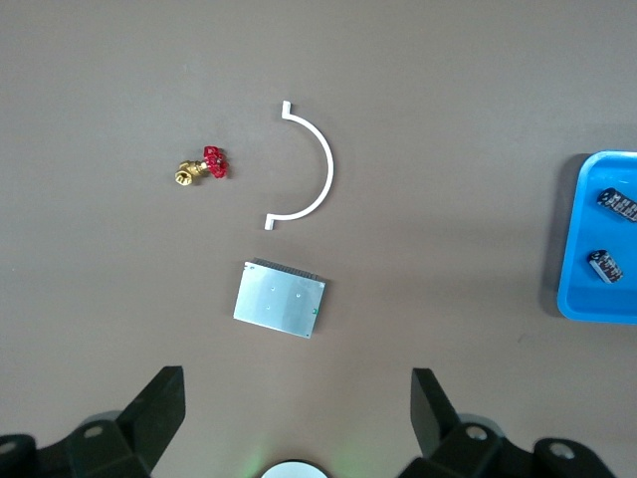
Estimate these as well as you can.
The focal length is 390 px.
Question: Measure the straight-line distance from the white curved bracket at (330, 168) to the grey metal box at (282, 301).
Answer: Somewhere around 22.3cm.

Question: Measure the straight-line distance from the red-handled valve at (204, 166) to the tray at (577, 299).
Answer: Somewhere around 63.3cm.

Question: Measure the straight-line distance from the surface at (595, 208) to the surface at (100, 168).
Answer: Somewhere around 79.6cm.

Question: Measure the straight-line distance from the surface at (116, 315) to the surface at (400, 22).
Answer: Somewhere around 66.6cm.

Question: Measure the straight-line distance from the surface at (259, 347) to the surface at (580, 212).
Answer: Somewhere around 55.4cm.

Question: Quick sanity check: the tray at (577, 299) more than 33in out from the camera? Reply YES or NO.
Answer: NO.

